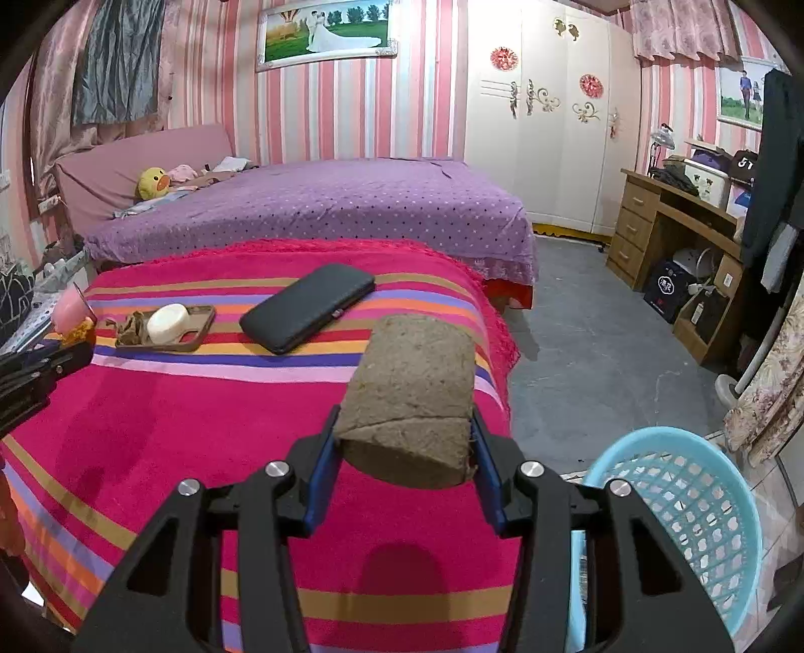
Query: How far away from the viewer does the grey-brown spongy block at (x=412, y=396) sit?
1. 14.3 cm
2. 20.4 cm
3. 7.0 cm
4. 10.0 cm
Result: 4
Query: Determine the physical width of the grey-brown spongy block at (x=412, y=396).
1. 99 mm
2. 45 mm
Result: 2
